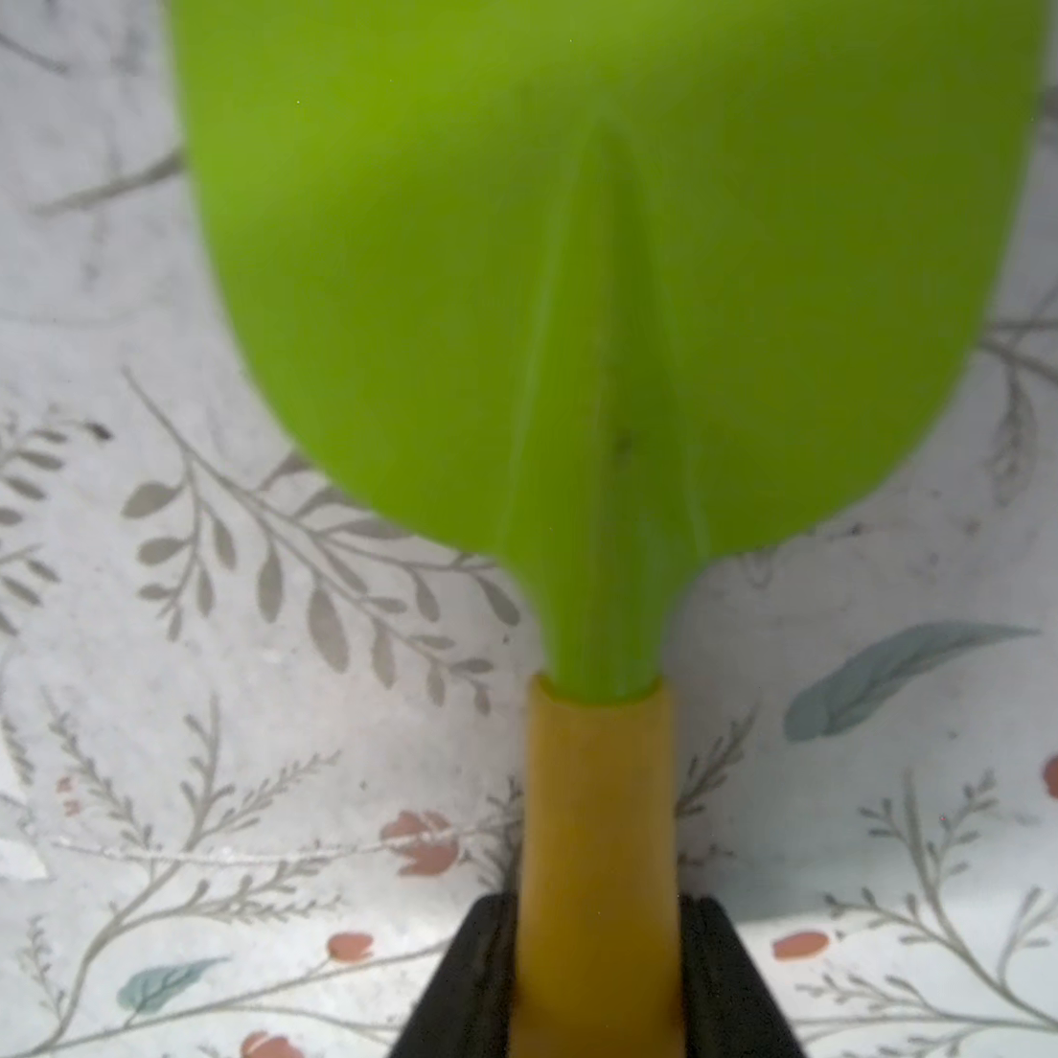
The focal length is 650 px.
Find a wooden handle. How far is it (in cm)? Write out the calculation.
Pixel: (596, 1016)
Edge pixels: (519, 913), (678, 913)
Span in pixels = 678 − 519 = 159 px
Actual span ≈ 1.9 cm
Depth = focal length × actual span ÷ span in pixels = 650 × 1.9 ÷ 159 = 7.8 cm
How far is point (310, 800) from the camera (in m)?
0.10
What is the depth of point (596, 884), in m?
0.07
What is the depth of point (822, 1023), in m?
0.11
